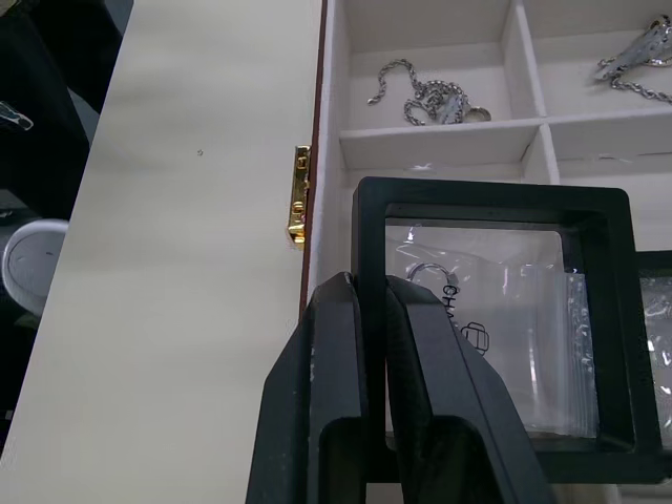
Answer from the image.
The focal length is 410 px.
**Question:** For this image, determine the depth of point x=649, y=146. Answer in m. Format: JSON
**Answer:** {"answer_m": 0.158}

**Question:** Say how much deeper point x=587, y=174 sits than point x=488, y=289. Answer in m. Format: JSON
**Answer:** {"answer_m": 0.060}

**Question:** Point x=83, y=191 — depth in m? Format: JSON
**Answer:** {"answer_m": 0.217}

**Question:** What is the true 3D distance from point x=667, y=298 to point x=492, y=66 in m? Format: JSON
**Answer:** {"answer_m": 0.126}

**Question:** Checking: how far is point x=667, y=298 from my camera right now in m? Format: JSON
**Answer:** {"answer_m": 0.133}

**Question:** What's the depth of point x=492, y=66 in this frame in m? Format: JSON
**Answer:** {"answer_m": 0.194}

